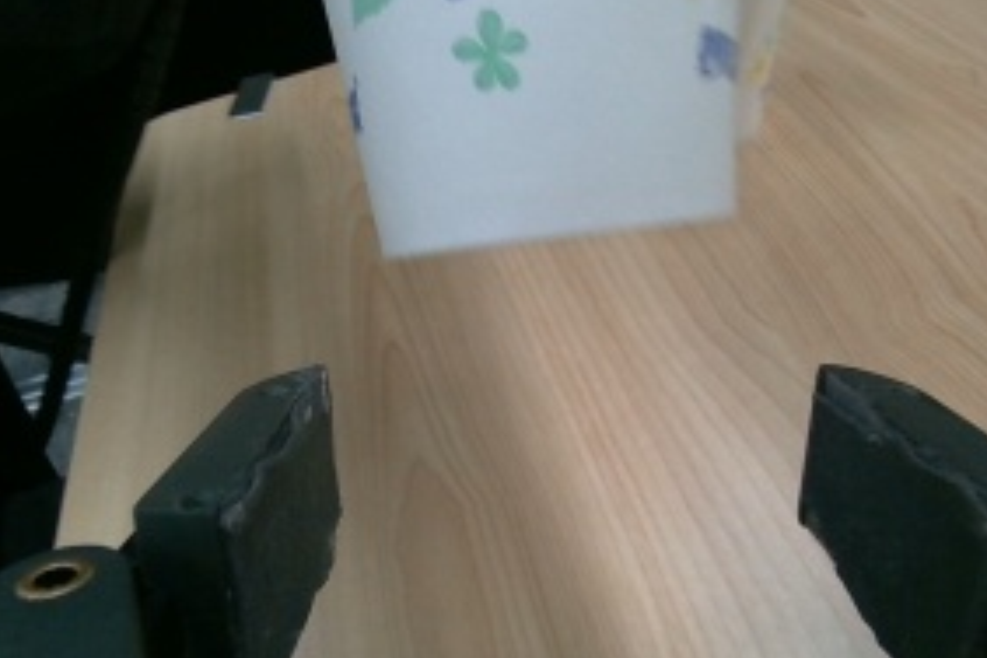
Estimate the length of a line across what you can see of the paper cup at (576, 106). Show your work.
Actual size ≈ 4.9 cm
Endpoints: (351, 106), (729, 106)
Size in the image = 729 - 351 = 378 px
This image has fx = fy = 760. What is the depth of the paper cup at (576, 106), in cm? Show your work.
Distance from the camera = focal length · actual size / size in the image = 760 · 4.9 / 378 = 9.9 cm
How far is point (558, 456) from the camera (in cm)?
24.4
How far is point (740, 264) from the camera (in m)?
0.29
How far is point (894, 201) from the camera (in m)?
0.30
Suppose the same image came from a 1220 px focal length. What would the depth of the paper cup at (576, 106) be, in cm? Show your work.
Distance from the camera = focal length · actual size / size in the image = 1220 · 4.9 / 378 = 15.8 cm
